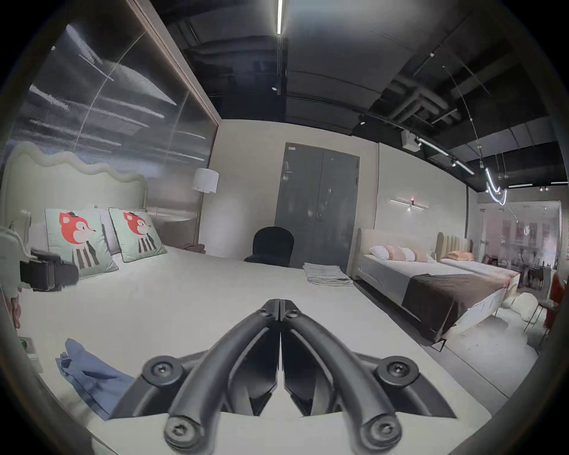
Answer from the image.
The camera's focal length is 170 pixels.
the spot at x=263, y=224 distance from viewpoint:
2.83 m
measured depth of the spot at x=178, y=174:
1.94 m
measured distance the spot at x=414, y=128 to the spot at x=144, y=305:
4.97 m
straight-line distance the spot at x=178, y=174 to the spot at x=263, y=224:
1.56 m
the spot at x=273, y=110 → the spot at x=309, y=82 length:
1.26 m
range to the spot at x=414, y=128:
2.71 m
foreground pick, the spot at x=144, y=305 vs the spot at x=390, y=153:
The spot at x=144, y=305
